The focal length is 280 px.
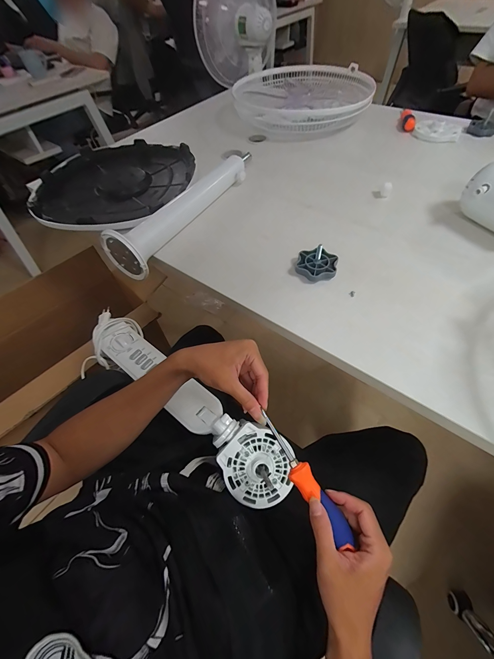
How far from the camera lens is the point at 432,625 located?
77.9 centimetres

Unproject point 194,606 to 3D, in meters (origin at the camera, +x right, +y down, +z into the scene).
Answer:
(-0.057, 0.298, 0.301)

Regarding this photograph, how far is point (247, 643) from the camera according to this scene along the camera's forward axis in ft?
0.973

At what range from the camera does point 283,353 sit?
1143 mm

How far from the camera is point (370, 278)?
1.617 ft

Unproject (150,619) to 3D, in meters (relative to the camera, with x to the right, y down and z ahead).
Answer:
(-0.095, 0.283, 0.272)

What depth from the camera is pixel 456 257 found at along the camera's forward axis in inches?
20.17

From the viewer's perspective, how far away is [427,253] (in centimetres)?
52.2

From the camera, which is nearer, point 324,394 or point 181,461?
point 181,461

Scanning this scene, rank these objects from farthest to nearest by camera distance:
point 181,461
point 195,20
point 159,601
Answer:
point 195,20, point 181,461, point 159,601

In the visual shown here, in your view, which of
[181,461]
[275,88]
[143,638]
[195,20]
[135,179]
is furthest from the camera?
[195,20]

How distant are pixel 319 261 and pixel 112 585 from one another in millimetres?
519

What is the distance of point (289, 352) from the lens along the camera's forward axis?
1144 mm

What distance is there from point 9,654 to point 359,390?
1079 millimetres

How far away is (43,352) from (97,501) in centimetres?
65.0

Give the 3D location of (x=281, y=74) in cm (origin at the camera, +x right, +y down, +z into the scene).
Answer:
(13.0, -97.3, 106.2)

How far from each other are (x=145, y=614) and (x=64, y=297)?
84.0 cm

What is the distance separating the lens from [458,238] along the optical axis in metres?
0.548

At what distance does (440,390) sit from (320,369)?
73.2 centimetres

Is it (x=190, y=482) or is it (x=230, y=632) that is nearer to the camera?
(x=230, y=632)

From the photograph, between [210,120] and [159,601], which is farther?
[210,120]

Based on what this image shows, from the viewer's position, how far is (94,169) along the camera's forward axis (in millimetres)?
798

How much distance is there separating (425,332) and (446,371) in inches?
2.60
